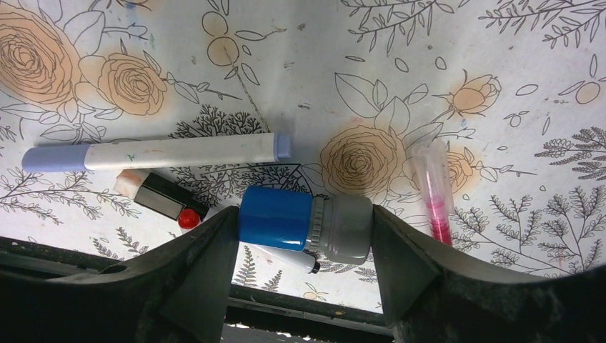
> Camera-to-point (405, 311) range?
0.095 m
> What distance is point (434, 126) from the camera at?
0.137 m
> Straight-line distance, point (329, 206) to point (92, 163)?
0.107 m
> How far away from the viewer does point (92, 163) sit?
0.137 m
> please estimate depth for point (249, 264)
0.187 m
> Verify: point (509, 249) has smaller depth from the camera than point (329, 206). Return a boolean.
false
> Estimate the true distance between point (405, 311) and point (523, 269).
0.137 m
